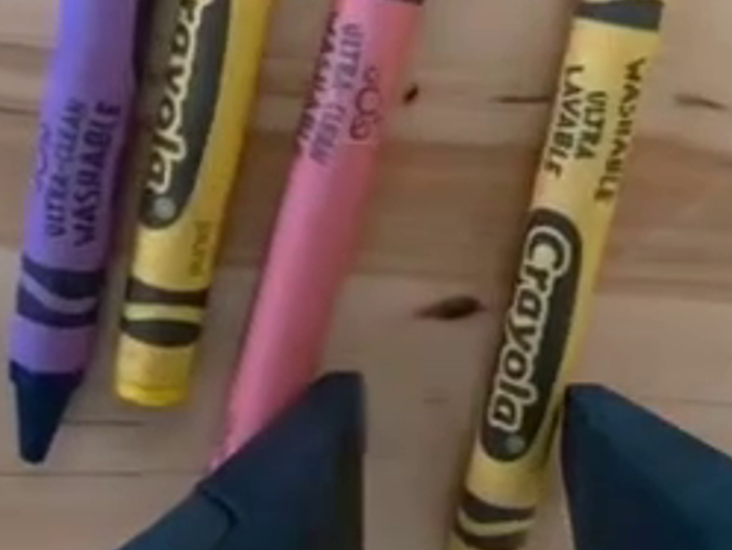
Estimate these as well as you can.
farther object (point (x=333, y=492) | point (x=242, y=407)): point (x=242, y=407)
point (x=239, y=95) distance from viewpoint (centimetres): 9.2
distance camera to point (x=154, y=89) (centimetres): 9.6
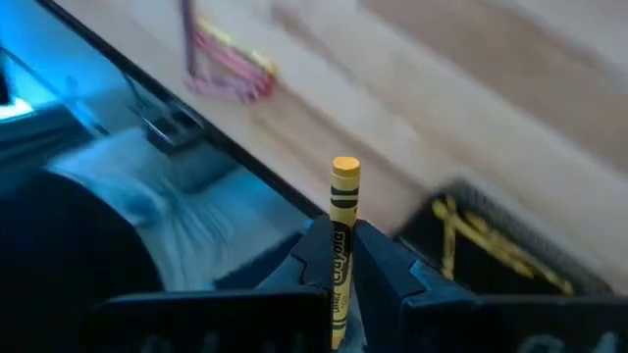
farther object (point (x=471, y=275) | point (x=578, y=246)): point (x=471, y=275)
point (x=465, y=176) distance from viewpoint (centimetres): 24.6
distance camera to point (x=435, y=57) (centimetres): 21.7
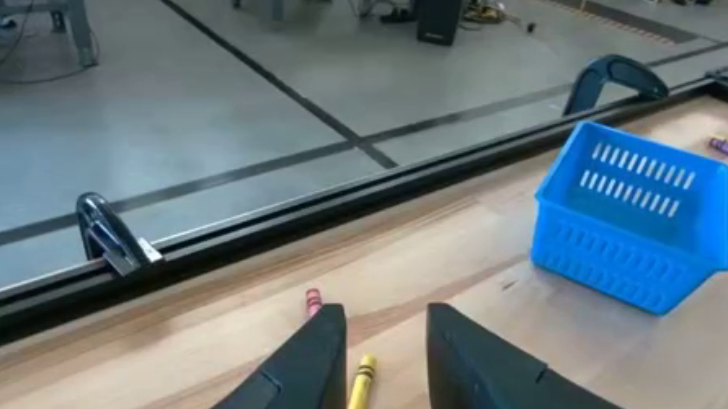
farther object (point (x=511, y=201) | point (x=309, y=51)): point (x=309, y=51)
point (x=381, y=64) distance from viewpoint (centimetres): 323.5
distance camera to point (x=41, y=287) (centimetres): 27.9
